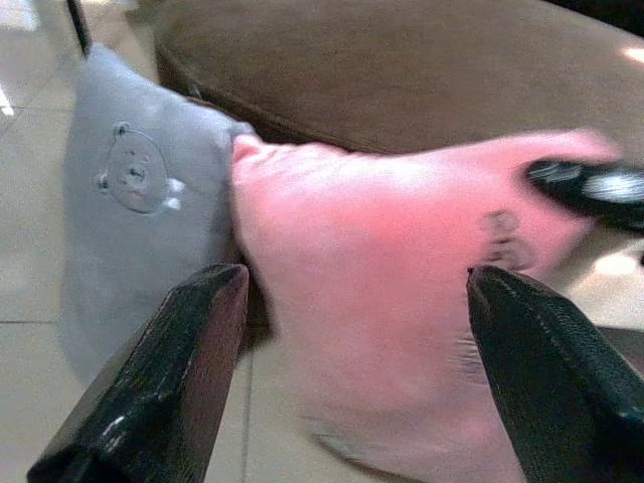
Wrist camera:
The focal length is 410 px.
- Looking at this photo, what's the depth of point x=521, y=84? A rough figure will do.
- 39 cm
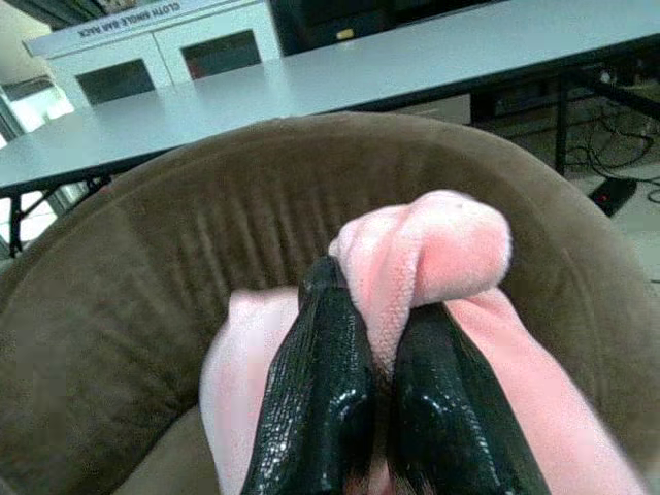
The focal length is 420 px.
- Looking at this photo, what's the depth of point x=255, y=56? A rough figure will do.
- 124 cm
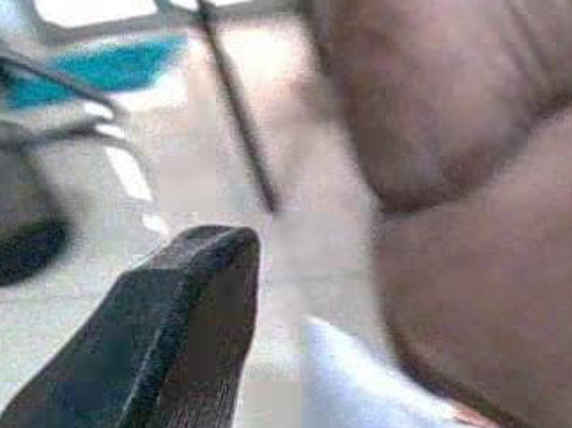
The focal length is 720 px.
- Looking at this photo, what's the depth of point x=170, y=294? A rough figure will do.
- 8 cm
